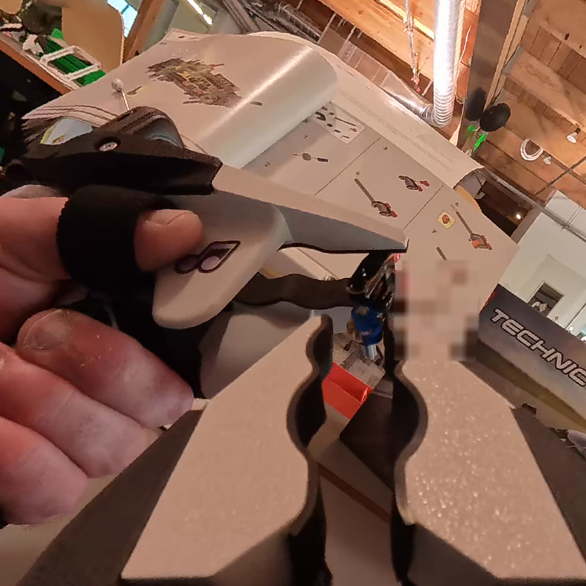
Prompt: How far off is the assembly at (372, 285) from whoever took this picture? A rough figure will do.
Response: 15 cm

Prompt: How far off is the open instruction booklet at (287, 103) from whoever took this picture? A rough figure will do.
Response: 46 cm

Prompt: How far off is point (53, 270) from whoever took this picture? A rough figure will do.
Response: 16 cm

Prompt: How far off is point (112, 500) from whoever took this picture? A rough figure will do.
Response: 7 cm

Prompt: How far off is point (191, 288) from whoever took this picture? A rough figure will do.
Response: 14 cm

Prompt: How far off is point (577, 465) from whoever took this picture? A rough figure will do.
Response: 7 cm

